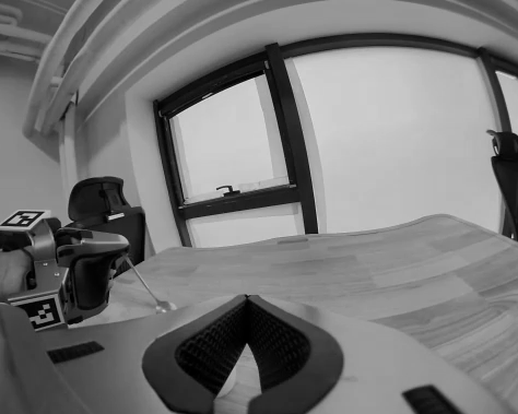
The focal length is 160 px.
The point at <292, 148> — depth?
I'd estimate 0.835 meters.
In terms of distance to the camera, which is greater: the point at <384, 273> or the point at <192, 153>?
The point at <192, 153> is further away.
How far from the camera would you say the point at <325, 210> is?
Estimated at 0.937 meters.
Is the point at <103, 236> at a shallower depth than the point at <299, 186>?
Yes
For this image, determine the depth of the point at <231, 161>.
The camera is 1.034 meters from the point at <231, 161>.
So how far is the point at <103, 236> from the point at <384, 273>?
It's about 0.524 meters.
